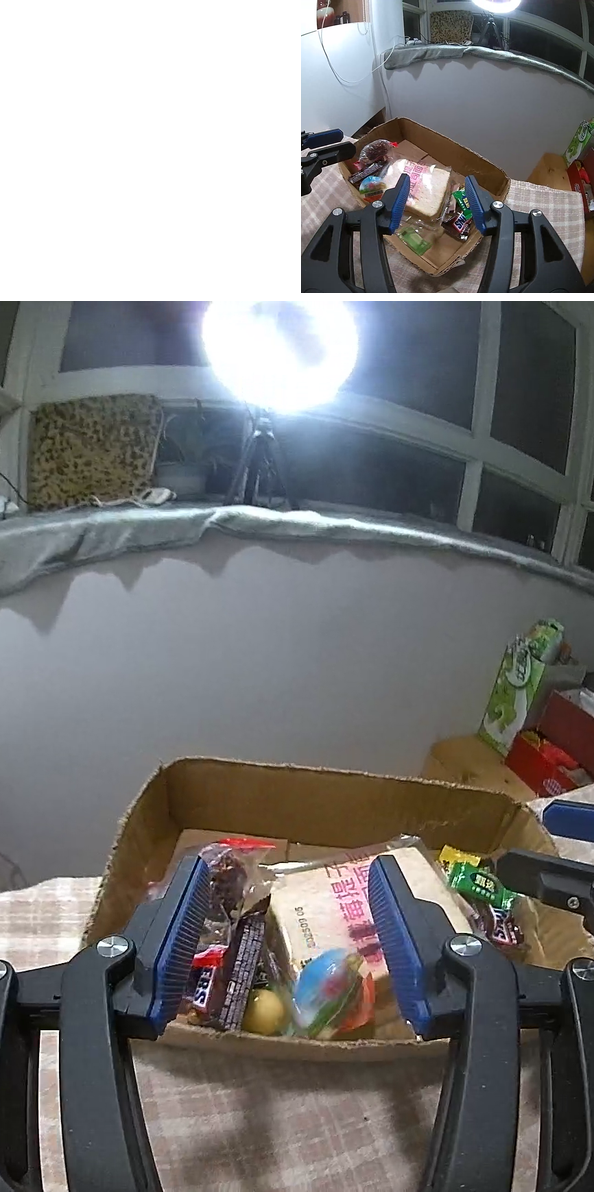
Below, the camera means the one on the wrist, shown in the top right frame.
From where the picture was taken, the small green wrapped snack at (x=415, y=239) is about 0.162 m away.
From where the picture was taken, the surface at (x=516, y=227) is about 0.066 m away.
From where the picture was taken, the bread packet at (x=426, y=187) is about 0.192 m away.
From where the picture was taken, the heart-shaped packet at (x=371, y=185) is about 0.165 m away.
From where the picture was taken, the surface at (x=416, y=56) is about 0.502 m away.
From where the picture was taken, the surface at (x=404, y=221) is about 0.183 m away.
